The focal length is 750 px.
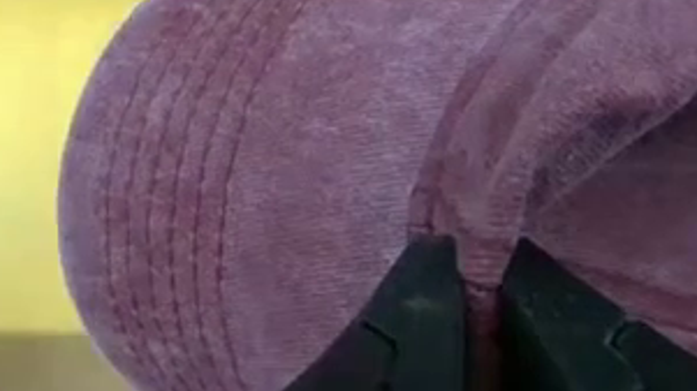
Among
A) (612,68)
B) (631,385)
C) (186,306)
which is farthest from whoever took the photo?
(186,306)

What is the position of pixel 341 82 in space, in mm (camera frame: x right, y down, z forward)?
(-1, -18, 117)

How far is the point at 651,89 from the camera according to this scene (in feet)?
0.321

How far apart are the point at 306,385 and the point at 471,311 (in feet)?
0.093

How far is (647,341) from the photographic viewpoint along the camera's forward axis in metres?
0.070

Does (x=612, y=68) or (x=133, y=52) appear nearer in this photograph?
(x=612, y=68)

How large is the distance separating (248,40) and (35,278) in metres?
0.245

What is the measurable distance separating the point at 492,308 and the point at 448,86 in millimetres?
35

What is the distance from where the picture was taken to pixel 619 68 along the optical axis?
9.9cm

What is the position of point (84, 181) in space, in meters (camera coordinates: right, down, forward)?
(-0.045, -0.003, 0.132)

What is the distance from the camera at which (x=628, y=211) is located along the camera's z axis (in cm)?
13.6

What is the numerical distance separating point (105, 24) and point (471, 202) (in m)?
0.306

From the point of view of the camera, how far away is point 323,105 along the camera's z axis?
11.7cm

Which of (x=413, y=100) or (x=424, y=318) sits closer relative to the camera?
(x=424, y=318)

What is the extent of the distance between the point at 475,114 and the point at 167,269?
0.188 ft

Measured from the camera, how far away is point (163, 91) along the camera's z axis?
127mm

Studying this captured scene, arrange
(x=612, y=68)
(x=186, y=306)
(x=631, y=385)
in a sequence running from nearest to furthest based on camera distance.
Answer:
(x=631, y=385) < (x=612, y=68) < (x=186, y=306)

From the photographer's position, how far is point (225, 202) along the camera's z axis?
122 mm

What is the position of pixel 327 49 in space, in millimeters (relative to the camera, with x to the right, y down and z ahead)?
(-3, -24, 120)

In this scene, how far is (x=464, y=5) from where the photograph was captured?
114mm

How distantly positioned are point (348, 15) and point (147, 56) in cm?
3.7

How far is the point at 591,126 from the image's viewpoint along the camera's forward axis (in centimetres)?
9.7
